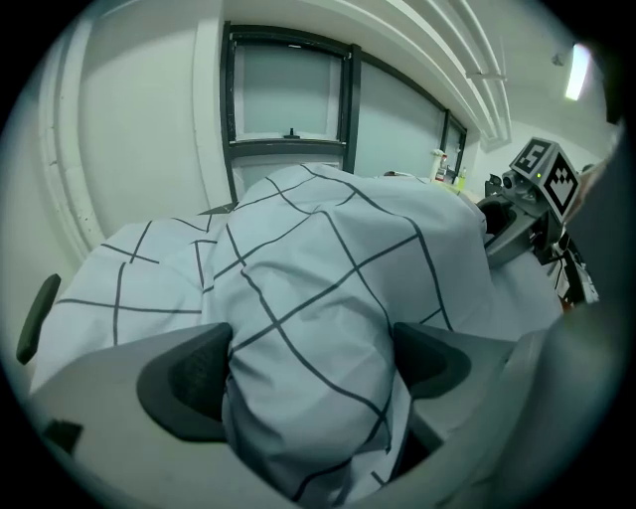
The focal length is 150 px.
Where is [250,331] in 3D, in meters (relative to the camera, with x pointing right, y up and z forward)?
(-0.041, -0.050, 0.085)

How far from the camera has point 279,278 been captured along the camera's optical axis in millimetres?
100

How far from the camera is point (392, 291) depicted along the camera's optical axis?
97 millimetres

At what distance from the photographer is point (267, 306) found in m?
0.09

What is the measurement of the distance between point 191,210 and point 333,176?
0.79 metres

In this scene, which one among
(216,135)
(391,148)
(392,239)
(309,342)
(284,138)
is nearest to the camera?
(309,342)

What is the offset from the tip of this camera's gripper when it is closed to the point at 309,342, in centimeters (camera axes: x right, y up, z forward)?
(-1.1, 0.3, -3.3)

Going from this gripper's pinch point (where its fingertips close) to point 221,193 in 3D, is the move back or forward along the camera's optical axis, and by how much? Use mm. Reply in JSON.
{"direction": "forward", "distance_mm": 519}

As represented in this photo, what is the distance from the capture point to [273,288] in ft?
0.32

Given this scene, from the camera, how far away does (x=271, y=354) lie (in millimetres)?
75

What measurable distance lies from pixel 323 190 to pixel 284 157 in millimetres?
1028

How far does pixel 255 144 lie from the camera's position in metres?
0.78

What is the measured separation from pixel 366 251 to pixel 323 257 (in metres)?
0.03

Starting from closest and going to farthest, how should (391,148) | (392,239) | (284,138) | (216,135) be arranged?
(392,239)
(216,135)
(284,138)
(391,148)

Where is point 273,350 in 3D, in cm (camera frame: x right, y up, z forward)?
(-2.4, -5.7, 7.7)

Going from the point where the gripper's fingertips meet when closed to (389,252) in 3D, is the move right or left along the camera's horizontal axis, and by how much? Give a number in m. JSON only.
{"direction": "right", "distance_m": 0.044}

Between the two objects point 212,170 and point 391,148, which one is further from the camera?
point 391,148

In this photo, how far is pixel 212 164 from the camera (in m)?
0.54

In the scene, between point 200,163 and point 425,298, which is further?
point 200,163

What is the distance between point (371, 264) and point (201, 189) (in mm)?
803

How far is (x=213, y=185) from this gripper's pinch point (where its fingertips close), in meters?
0.78

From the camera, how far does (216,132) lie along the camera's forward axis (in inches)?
19.72

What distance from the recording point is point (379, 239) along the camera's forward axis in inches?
3.98

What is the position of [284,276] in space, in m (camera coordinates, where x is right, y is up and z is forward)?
(-0.021, -0.017, 0.100)

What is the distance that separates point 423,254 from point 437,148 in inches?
102.03

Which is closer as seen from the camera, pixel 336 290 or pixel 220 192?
pixel 336 290
